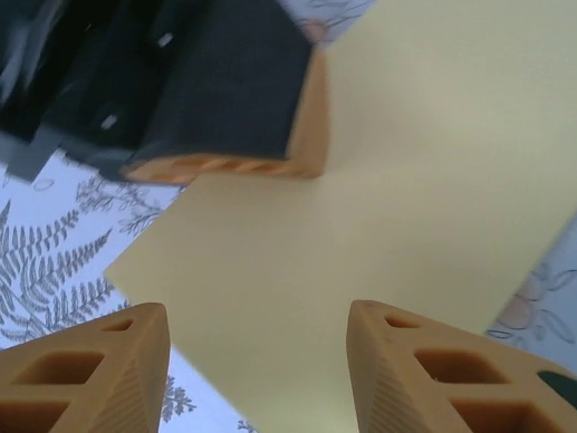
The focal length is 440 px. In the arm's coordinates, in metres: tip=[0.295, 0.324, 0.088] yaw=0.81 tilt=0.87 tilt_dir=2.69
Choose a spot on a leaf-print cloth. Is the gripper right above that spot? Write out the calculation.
Leaf-print cloth: at (5, 257)
Going straight down, the gripper lands at: (324, 325)
Gap right in the image ≈ -0.159 m
Gap up in the image ≈ 0.034 m
Image right, in the arm's axes = (cos(yaw), sin(yaw)) = (cos(0.81), sin(0.81)) = (0.689, 0.724)
Image up, in the arm's axes = (-sin(yaw), cos(yaw)) = (-0.724, 0.689)
Move = gap right × image right + gap up × image up = -0.159 × (0.689, 0.724) + 0.034 × (-0.724, 0.689) = (-0.134, -0.092) m
New position = tip + move = (0.295, 0.324) + (-0.134, -0.092) = (0.161, 0.232) m
Distance to move = √((-0.134)² + (-0.092)²) = 0.163 m
Lined up (within 0.02 m)? 0.163 ≥ 0.02, so no
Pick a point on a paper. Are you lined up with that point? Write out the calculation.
Paper: at (471, 82)
Going straight down, the gripper lands at: (324, 325)
Gap right in the image ≈ 0.062 m
Gap up in the image ≈ 0.086 m
Image right, in the arm's axes = (cos(yaw), sin(yaw)) = (cos(0.81), sin(0.81)) = (0.689, 0.724)
Image up, in the arm's axes = (-sin(yaw), cos(yaw)) = (-0.724, 0.689)
Move = gap right × image right + gap up × image up = 0.062 × (0.689, 0.724) + 0.086 × (-0.724, 0.689) = (-0.020, 0.104) m
New position = tip + move = (0.295, 0.324) + (-0.020, 0.104) = (0.275, 0.428) m
Distance to move = √((-0.020)² + 0.104²) = 0.106 m
Lined up (within 0.02 m)? 0.106 ≥ 0.02, so no
